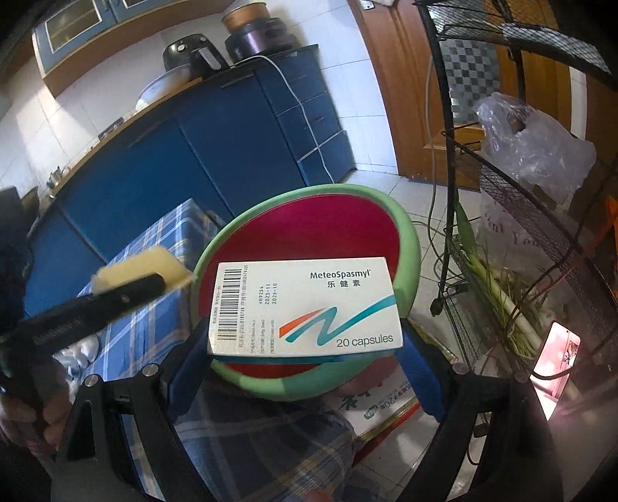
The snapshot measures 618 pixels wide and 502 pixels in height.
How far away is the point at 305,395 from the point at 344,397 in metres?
0.242

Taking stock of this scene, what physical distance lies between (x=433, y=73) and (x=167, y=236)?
1.007 m

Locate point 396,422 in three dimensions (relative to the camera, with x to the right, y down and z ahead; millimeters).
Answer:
(144, 266, 290)

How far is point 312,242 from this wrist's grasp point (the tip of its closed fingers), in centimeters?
22.4

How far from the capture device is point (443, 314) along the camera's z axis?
60.2 cm

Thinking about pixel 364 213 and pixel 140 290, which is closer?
pixel 140 290

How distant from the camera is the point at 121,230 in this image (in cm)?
58.1

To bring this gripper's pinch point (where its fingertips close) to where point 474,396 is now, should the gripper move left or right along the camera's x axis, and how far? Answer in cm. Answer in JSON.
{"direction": "right", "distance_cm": 5.4}

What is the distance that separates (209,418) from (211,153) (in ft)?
2.666

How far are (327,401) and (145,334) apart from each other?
29.5 cm

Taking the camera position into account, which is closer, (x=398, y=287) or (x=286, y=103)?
(x=398, y=287)

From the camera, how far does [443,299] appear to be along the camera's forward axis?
1.835 ft

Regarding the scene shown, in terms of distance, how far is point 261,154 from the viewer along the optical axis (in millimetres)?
884

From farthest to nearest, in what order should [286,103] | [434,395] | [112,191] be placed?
[286,103] > [112,191] > [434,395]

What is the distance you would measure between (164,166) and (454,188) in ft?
2.598

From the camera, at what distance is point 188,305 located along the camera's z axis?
0.703 feet

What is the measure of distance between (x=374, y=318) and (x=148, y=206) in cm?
78.0

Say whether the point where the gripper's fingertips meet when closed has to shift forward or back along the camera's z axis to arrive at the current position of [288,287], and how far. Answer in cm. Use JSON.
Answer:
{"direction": "back", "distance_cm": 1.9}

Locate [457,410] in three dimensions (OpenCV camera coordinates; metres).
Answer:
(0.045, 0.046, 0.049)

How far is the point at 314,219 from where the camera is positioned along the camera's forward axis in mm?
322

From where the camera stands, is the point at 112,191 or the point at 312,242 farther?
the point at 112,191

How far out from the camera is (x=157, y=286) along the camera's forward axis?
150 millimetres

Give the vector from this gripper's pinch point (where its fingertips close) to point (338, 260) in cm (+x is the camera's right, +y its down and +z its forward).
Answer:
(1.5, -3.4, -1.3)

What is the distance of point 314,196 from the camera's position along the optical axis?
0.978 ft

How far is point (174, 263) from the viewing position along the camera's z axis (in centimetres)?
17.8

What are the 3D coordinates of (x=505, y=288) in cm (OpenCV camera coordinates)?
(36.0, 5.9, 31.3)

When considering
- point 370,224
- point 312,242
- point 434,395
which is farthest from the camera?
point 312,242
